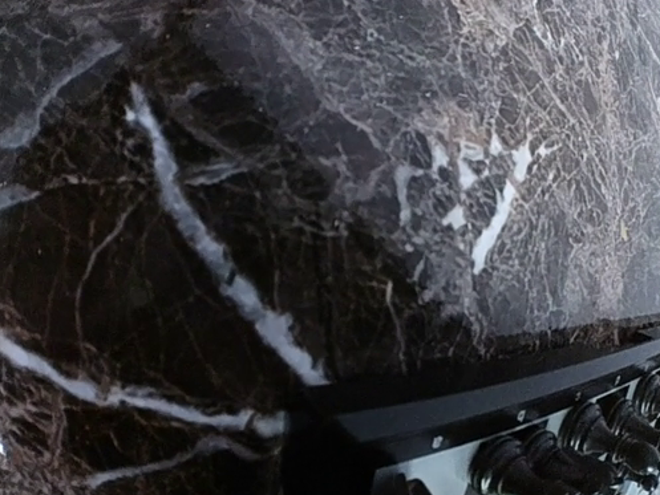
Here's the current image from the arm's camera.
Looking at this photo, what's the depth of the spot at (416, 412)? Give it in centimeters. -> 9.0 cm
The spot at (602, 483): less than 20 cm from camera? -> yes
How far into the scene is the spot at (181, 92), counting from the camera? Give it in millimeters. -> 73 mm
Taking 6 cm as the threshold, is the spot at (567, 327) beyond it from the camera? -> yes
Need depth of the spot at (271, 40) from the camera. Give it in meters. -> 0.080 m
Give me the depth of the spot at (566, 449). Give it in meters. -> 0.108 m
